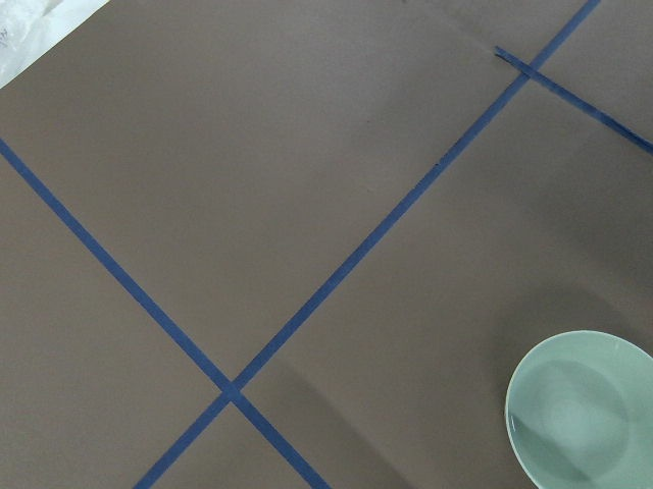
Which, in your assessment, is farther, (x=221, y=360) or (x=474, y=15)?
(x=474, y=15)

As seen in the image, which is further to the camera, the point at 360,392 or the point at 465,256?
the point at 465,256

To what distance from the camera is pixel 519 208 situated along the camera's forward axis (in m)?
0.415

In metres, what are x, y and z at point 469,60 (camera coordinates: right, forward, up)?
(0.140, 0.466, 0.184)

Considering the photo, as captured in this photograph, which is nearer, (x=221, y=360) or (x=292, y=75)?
(x=221, y=360)

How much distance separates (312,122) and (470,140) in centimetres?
14.9

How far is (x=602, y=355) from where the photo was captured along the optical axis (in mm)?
358

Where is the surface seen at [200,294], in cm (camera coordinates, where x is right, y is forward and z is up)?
(-10.9, 41.1, -4.1)

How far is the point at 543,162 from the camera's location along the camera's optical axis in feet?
1.401

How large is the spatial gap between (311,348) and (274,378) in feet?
0.124

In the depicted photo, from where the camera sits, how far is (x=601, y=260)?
1.298 ft

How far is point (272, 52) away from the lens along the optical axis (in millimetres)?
486

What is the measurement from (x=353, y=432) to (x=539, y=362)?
0.154 metres

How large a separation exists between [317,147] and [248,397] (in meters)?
0.232

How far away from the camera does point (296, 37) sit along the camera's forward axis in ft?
1.606

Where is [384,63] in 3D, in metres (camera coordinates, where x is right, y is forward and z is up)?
(0.057, 0.472, 0.183)

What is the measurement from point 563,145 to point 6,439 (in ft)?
1.770

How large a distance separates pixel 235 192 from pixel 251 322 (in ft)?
0.404

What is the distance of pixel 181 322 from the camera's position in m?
0.404

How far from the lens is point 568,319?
0.383 metres

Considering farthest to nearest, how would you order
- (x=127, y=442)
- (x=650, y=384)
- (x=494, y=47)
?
(x=494, y=47), (x=127, y=442), (x=650, y=384)

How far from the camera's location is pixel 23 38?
2.078 feet

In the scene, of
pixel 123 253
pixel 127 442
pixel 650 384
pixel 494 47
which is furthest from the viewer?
pixel 494 47
